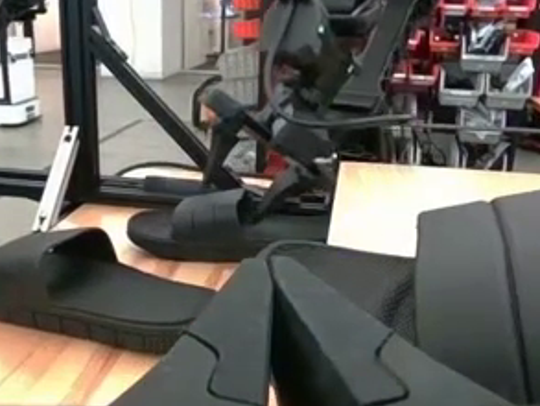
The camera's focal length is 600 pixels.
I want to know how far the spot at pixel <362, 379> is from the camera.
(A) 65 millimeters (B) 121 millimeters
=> A
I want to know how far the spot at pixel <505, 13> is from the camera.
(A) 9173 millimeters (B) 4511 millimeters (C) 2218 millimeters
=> C
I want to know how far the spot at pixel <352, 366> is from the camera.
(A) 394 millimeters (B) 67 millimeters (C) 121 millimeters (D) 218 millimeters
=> B
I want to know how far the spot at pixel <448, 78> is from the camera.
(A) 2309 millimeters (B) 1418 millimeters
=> A
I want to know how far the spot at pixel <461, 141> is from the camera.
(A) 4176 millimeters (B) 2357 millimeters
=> B
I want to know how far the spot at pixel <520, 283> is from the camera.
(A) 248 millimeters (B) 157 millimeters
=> B
